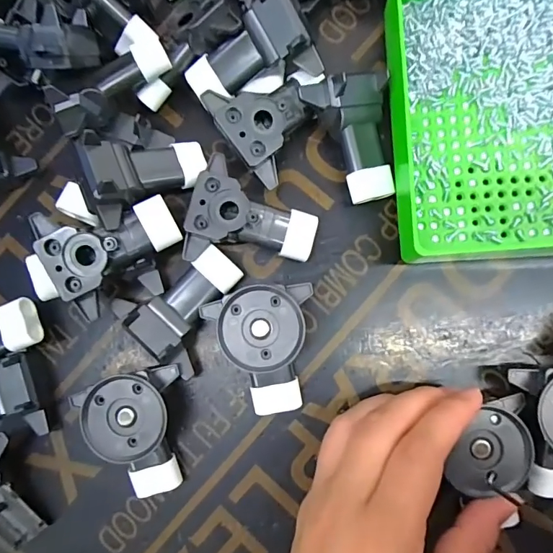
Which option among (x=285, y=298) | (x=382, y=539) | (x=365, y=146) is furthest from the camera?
(x=365, y=146)

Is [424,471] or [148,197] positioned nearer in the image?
[424,471]

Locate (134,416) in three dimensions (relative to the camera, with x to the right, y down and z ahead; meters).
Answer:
(-0.071, 0.070, 0.202)

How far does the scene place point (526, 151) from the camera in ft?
0.75

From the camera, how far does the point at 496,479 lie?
194 millimetres

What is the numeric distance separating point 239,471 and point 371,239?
0.15 m

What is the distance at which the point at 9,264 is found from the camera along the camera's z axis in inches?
9.51

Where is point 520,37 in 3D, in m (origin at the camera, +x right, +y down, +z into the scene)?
(0.127, -0.124, 0.232)

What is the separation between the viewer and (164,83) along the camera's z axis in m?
0.23

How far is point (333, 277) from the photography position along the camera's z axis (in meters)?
0.23

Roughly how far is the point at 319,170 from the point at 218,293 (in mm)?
91

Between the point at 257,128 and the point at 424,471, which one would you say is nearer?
the point at 424,471

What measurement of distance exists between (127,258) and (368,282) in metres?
0.13

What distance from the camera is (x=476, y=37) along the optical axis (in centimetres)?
23.2

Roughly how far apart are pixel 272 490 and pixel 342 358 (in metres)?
0.08

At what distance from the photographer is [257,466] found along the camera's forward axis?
0.22 meters

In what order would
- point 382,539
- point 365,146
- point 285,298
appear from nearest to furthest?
1. point 382,539
2. point 285,298
3. point 365,146

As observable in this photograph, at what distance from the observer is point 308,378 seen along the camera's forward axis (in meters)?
0.23

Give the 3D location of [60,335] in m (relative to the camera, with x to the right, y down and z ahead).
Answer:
(-0.123, 0.034, 0.234)

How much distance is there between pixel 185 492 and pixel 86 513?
0.06m

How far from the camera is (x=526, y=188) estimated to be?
0.23m

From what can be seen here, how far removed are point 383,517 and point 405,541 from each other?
11mm

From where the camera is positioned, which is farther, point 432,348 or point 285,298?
point 432,348
